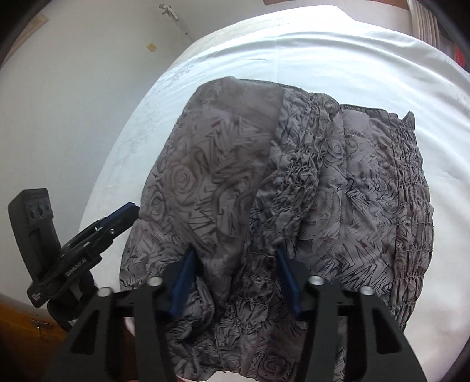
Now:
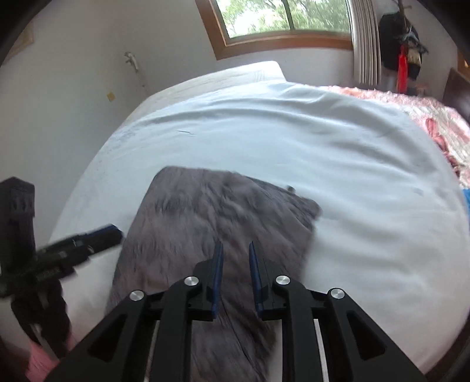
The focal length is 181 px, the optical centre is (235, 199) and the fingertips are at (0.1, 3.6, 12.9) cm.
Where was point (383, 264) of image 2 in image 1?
out of view
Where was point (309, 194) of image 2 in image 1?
[431, 144]
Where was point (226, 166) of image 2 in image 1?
[326, 91]
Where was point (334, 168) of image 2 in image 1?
[447, 122]
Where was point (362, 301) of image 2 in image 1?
out of view
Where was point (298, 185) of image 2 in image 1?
[421, 129]
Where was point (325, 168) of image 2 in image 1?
[439, 119]
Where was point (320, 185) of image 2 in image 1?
[441, 136]
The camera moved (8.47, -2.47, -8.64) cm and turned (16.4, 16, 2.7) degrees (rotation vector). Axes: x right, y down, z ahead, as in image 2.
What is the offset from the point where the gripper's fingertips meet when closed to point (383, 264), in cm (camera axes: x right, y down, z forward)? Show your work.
Same point in image 1: out of view, so can't triangulate
Depth: about 16.8 cm
Right of the camera: about 19.7 cm
Down from the camera: about 8.7 cm
Offset = (right, down, depth) - fingertips = (19.7, 8.7, 16.8) - (0.1, 3.6, 12.9) = (19.6, 5.1, 3.9) cm
Would closing now pinch that exact spot? no
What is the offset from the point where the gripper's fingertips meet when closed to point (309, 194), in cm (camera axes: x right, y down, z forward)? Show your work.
Same point in image 1: (431, 144)
Lens distortion: too large to triangulate
Depth: about 26.0 cm
Right of the camera: about 11.3 cm
Down from the camera: about -0.8 cm
Offset = (right, down, depth) - fingertips = (11.3, -0.8, 26.0) - (0.1, 3.6, 12.9) = (11.2, -4.4, 13.1) cm
Would closing now pinch that exact spot? no
